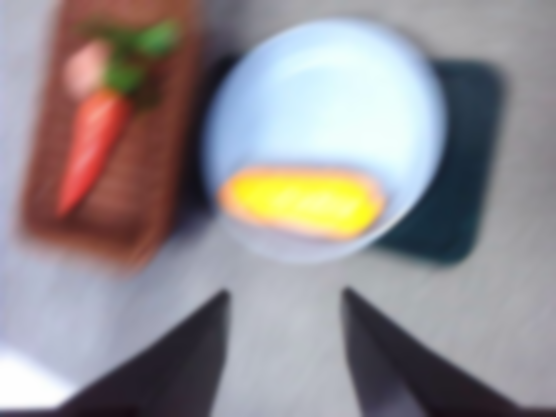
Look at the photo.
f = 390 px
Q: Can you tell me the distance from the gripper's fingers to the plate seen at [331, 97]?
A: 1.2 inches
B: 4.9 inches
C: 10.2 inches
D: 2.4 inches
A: C
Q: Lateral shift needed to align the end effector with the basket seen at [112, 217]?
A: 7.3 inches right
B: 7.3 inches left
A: B
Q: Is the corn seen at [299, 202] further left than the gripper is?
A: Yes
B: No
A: B
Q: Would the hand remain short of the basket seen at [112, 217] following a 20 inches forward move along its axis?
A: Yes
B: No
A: B
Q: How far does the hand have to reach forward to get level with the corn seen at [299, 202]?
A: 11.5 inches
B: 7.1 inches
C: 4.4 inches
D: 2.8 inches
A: B
